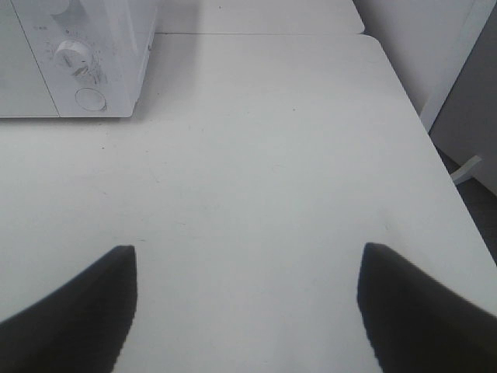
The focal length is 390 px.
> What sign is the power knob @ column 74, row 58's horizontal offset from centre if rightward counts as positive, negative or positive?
Negative.
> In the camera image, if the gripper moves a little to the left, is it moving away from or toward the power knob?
Toward.
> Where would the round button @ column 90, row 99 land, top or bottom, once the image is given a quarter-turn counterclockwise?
Bottom.
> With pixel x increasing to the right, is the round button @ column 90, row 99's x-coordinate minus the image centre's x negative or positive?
Negative.
